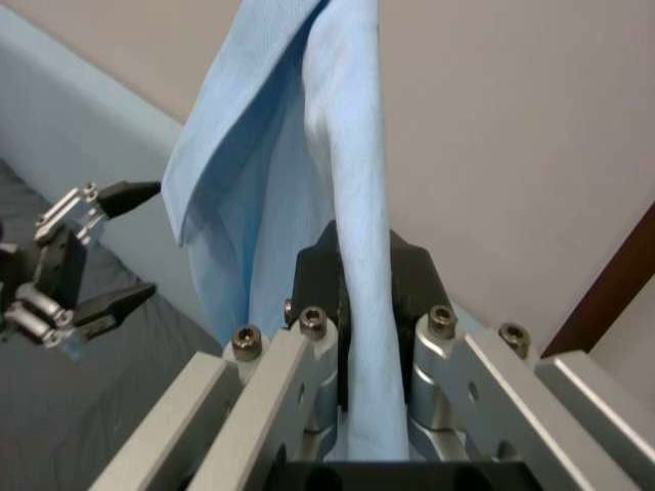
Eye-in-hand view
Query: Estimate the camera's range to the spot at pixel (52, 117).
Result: About 1.003 meters
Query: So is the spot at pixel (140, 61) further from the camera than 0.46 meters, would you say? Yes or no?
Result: Yes
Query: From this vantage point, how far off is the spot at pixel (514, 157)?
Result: About 0.548 meters
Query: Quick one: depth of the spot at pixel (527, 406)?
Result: About 0.061 meters
